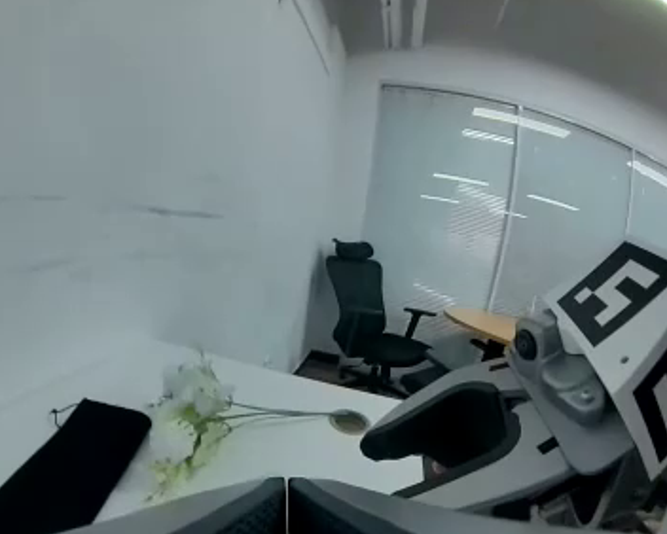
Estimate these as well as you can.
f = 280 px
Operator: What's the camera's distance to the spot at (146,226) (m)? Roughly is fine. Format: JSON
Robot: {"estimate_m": 0.53}
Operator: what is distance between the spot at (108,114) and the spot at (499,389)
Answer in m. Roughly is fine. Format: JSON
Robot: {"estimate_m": 0.65}
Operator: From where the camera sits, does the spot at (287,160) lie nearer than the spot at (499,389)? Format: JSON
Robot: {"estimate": false}
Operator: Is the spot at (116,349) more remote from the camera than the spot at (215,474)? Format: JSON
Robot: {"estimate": true}
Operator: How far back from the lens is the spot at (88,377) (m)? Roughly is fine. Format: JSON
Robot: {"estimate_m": 0.35}
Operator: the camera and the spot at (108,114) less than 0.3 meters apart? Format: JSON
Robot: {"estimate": false}
